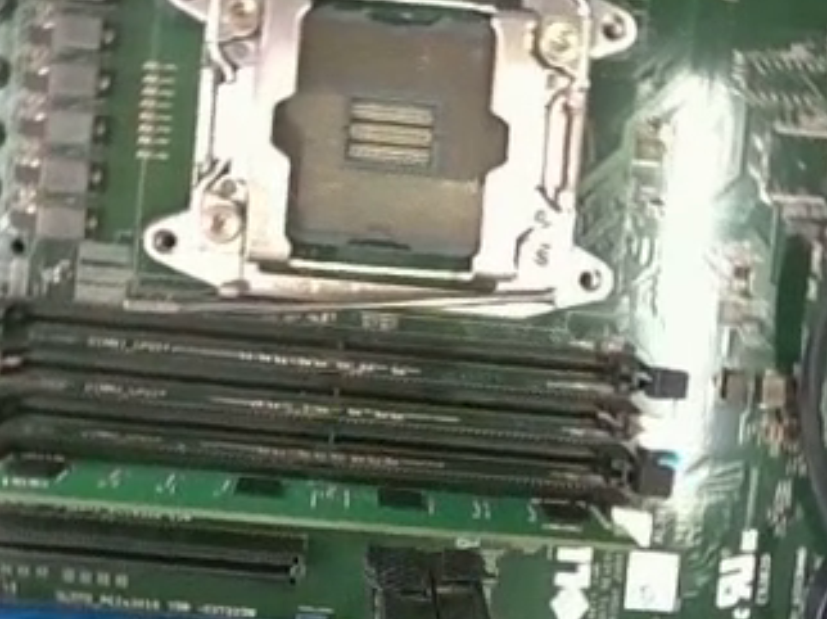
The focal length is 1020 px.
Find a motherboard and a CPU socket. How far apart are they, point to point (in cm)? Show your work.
Motherboard: at (314, 147), depth ≈ 22.1 cm
CPU socket: at (389, 145), depth ≈ 22.1 cm
Gap across the image ≈ 1.6 cm
Depth gap = 22.1 − 22.1 = 0.0 cm
Distance = √(gap across the image² + depth gap²) = √(1.6² + 0.0²) = 1.6 cm
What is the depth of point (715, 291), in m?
0.226
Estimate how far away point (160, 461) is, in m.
0.223
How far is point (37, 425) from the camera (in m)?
0.221
